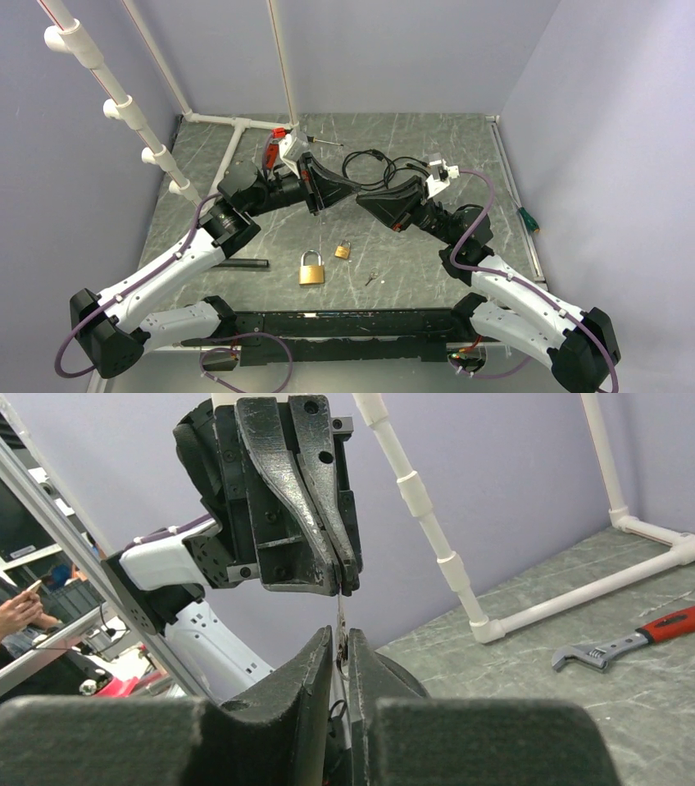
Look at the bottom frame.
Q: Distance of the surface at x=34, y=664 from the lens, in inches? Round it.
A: About 31 inches.
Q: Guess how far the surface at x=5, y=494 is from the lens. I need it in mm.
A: I'd say 713 millimeters.
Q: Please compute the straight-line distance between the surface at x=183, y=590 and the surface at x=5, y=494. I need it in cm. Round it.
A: Somewhere around 49 centimeters.
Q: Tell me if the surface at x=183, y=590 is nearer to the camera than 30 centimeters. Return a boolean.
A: false
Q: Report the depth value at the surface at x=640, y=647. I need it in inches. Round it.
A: It's roughly 20 inches from the lens.
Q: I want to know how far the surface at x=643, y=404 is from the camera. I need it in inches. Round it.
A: 25 inches from the camera.
